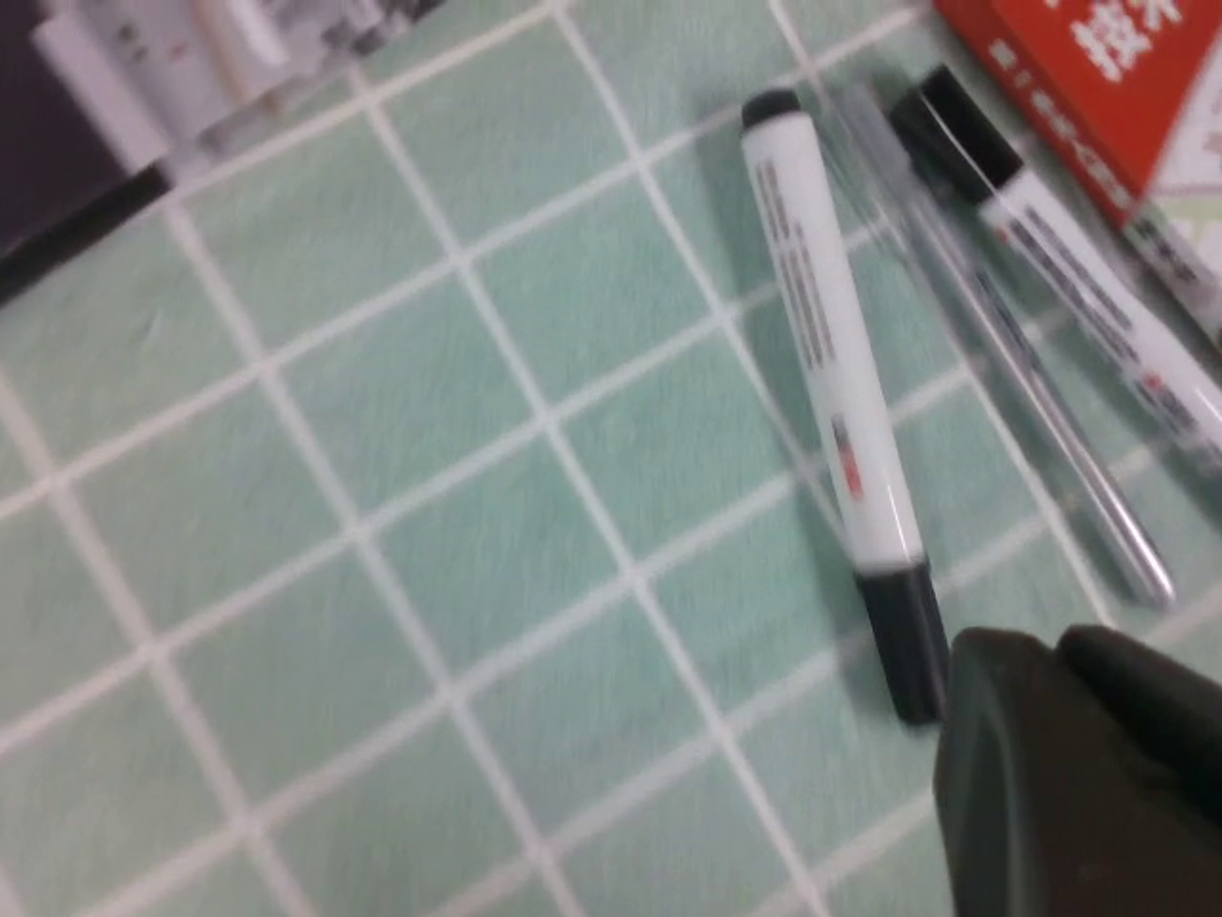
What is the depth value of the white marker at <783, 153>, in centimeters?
About 24 cm from the camera.
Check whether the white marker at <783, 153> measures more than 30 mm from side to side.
Nope.
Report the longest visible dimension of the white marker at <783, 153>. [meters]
Approximately 0.13 m.
